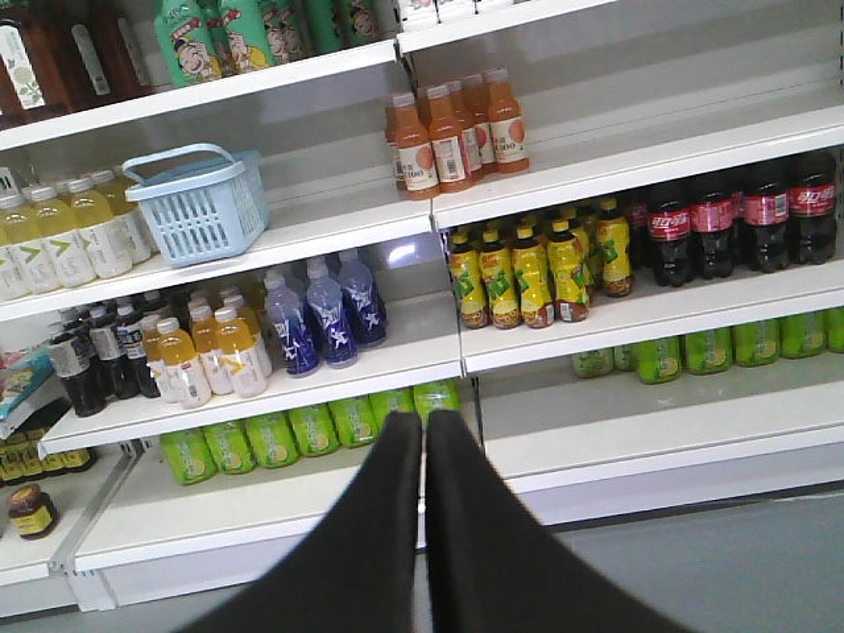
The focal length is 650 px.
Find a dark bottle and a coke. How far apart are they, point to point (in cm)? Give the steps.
Dark bottle: pixel (669, 224), depth: about 128.2 cm
Coke: pixel (710, 191), depth: about 127.7 cm
Offset across the image: about 10.0 cm
Depth offset = 128.2 - 127.7 = 0.5 cm
Total distance = sqrt(offset across the image^2 + depth offset^2) = sqrt(10.0^2 + 0.5^2) = 10.0 cm
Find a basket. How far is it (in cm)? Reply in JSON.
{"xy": [203, 207], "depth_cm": 113.2}
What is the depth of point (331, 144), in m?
1.461
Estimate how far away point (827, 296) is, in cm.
118.8
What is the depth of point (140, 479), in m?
1.599
